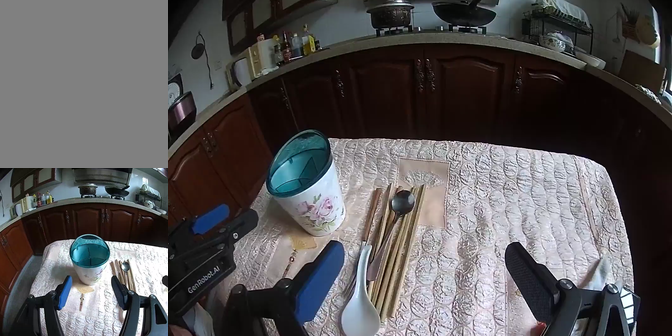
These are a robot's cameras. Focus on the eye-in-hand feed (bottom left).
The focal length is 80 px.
Input: i need the depth for the surface at (142, 286)
[cm] Just the number.
Output: 22.6
Input: i need the depth for the surface at (100, 287)
[cm] Just the number.
Output: 25.8
Input: i need the depth for the surface at (58, 218)
[cm] Just the number.
Output: 87.0
Input: i need the depth for the holder at (89, 261)
[cm] Just the number.
Output: 24.0
Input: i need the depth for the surface at (77, 260)
[cm] Just the number.
Output: 25.8
